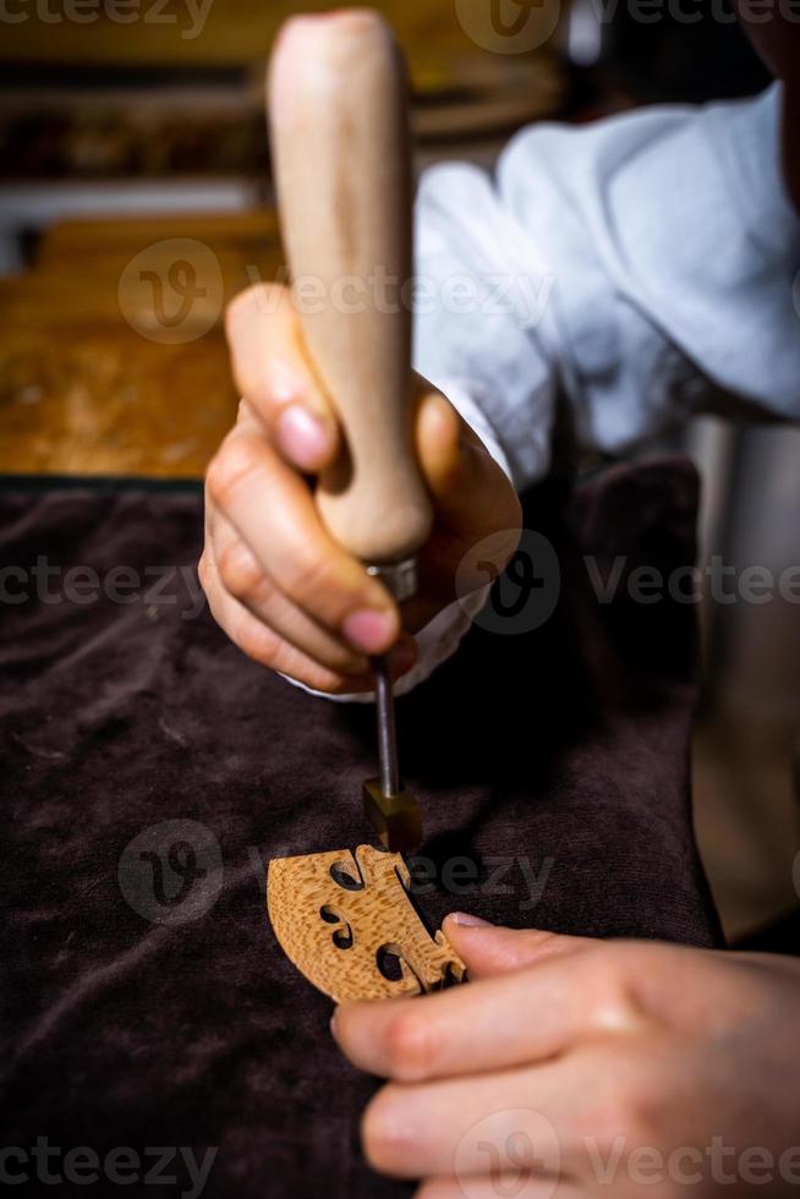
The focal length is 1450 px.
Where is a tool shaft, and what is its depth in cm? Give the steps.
Pixel: (387, 728)
Edges: (382, 655), (392, 795)
Size in the image = √((392 − 382)² + (795 − 655)²) = 140 px
Real size ≈ 3.3 cm
Depth = focal length × real size / size in the image = 1450 × 3.3 / 140 = 34.2 cm
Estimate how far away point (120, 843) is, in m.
0.371
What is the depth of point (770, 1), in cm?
42.8
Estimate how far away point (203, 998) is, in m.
0.330
